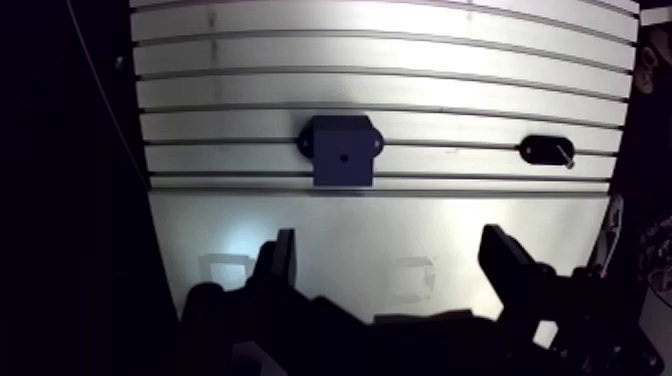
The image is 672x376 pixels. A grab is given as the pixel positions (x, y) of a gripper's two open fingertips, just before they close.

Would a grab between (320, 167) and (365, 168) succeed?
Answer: No

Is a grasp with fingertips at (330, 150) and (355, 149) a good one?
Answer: No

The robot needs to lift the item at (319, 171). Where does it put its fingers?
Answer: [[308, 150], [377, 149]]

